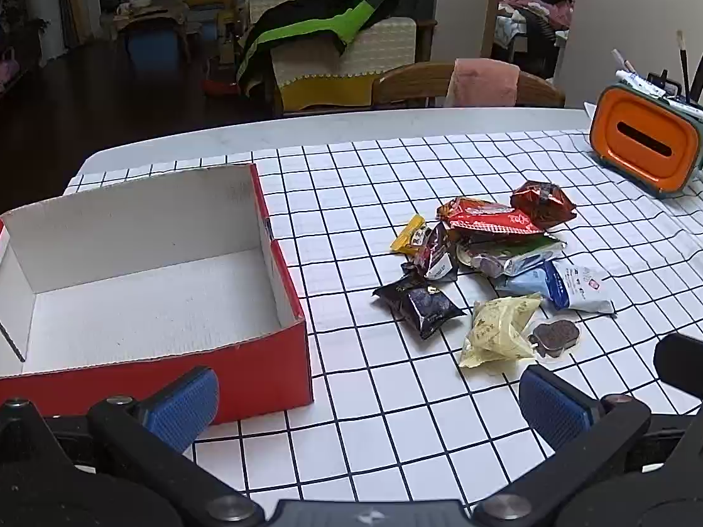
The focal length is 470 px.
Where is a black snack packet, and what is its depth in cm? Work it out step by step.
Position in the image: (418, 302)
Endpoints: (403, 318), (433, 285)
Size in the image = √((433 - 403)² + (318 - 285)²) = 45 px
Real size ≈ 4.0 cm
Distance = focal length × real size / size in the image = 470 × 4.0 / 45 = 41.8 cm
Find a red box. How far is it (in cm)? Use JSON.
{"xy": [121, 287], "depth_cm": 43.6}
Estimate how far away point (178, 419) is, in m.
0.103
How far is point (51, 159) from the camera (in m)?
2.016
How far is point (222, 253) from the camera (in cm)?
48.0
